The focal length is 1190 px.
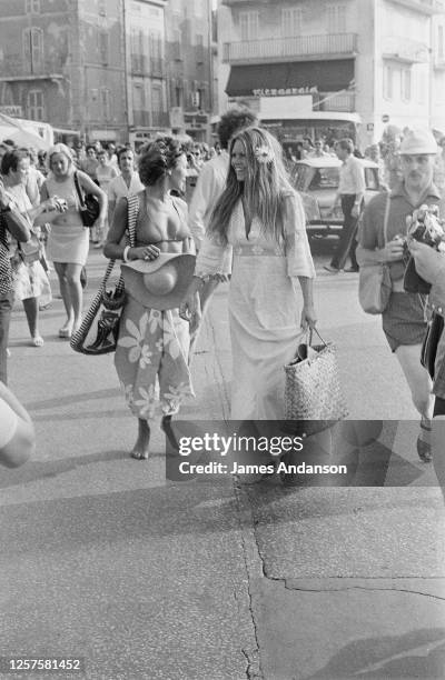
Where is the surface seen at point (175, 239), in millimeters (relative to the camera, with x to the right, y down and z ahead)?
(-257, -548, 6453)

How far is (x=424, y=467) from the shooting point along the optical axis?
5840 millimetres

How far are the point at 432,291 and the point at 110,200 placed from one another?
1081cm

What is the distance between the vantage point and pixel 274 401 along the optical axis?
5652mm

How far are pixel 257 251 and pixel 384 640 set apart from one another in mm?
2296

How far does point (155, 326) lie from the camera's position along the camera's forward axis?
6207 mm

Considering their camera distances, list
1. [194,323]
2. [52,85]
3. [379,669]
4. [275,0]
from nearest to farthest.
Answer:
1. [379,669]
2. [194,323]
3. [275,0]
4. [52,85]

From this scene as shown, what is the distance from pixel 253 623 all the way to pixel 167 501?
1.49 m

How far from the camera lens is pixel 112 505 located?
5.38 metres

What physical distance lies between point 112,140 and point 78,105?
9.14 feet

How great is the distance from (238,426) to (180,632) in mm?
1939

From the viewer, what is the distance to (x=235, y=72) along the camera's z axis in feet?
172

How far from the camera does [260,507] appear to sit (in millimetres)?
5328

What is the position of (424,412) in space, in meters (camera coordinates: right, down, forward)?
(1.00, 0.36, 5.89)

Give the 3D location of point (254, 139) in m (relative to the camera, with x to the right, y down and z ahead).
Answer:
(0.15, -0.94, 5.54)

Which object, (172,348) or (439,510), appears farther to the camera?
(172,348)

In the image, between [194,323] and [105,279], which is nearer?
[105,279]

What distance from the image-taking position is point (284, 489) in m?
5.60

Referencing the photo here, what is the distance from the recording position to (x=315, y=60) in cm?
5066

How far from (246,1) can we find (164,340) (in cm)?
4520

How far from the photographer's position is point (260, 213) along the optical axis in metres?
5.52

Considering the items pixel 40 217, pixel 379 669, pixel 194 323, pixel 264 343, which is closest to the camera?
pixel 379 669
